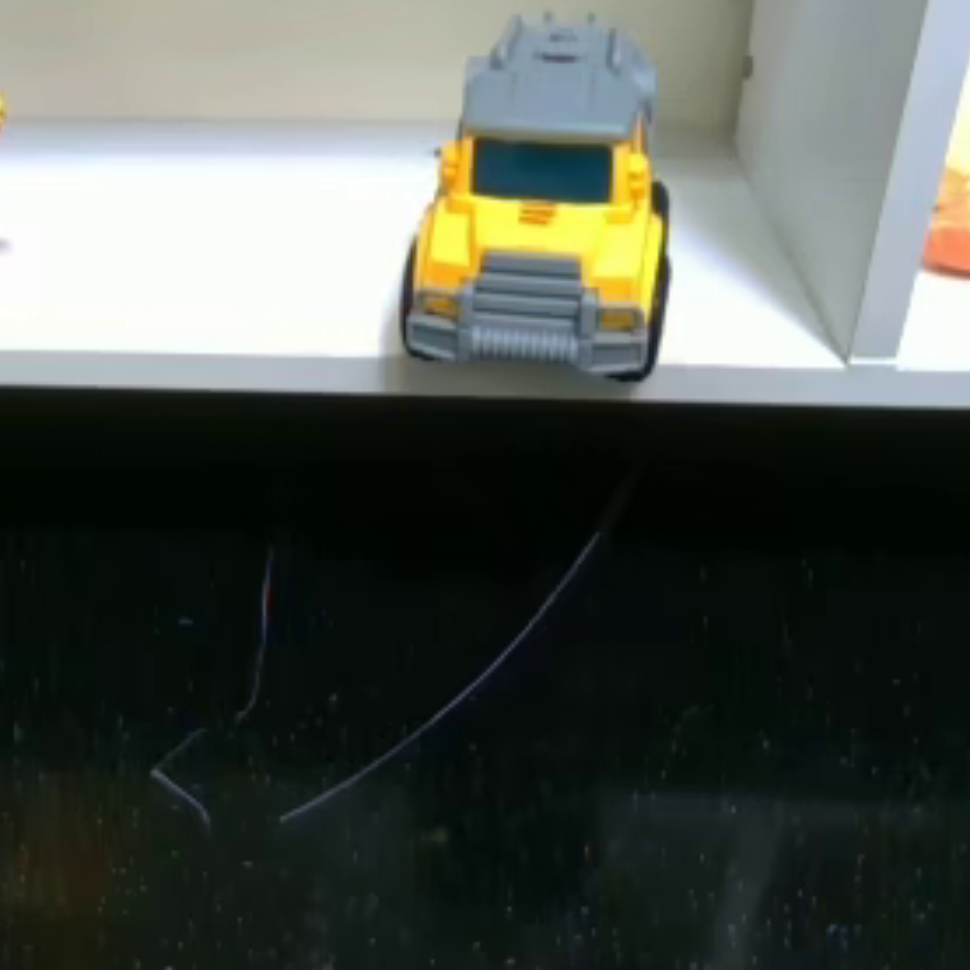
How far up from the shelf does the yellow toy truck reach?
71mm
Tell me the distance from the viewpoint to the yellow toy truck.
253mm
